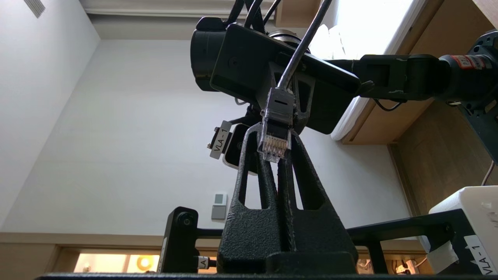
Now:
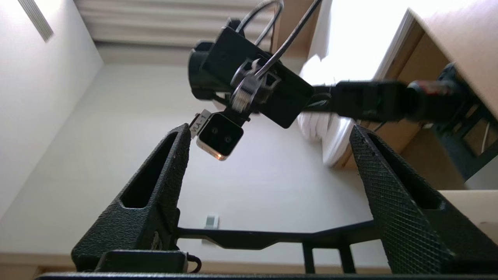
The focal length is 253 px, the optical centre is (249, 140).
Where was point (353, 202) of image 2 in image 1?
[361, 175]
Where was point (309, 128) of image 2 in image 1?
hidden
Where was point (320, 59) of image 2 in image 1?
[328, 28]
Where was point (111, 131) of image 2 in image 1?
[114, 111]
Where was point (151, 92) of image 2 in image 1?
[152, 68]
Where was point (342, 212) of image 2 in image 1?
[352, 189]
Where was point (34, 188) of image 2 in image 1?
[43, 170]
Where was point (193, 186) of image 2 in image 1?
[200, 164]
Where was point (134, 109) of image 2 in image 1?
[135, 86]
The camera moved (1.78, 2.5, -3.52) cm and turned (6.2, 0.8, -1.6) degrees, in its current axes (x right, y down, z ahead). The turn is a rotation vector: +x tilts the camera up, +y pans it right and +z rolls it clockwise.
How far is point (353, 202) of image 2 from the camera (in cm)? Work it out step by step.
Match in image 1: (361, 175)
Lens distortion: small
With the camera's turn undone = (361, 175) rotated by (-6.2, -0.8, 1.6) degrees = (358, 206)
Disparity in x = 358 - 353 = 5 px, too small to triangulate
Depth by eye ≈ 169.4 cm
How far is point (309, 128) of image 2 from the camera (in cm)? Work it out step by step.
Match in image 1: hidden, so can't triangulate
Depth by eye ≈ 185.2 cm
